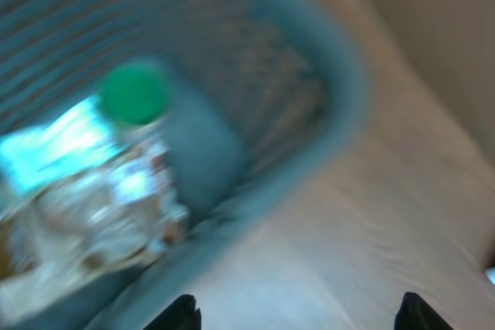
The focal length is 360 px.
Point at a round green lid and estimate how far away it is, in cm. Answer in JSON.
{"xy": [136, 94], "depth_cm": 39.5}
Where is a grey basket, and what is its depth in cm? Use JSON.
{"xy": [257, 56], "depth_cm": 33.4}
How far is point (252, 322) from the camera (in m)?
0.48
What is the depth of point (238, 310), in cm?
48.4
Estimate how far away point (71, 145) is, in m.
0.43
